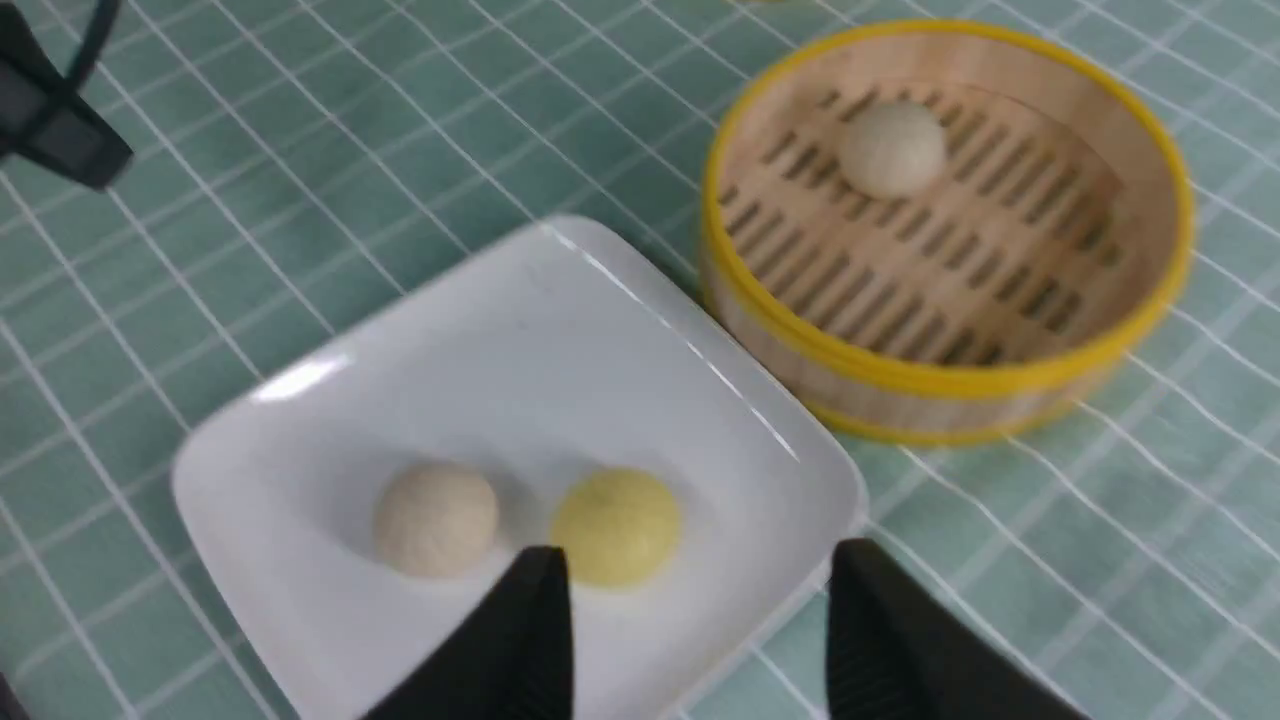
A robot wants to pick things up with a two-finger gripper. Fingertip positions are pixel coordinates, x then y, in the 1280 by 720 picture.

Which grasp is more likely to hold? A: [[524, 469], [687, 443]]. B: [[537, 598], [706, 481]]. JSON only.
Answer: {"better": "B", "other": "misses"}

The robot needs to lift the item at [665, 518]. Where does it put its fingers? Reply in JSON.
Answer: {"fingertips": [[531, 550], [702, 523]]}

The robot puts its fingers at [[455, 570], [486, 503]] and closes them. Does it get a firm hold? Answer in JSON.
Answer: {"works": false, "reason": "too_narrow"}

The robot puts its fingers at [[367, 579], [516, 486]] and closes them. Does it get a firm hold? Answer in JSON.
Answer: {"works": true}

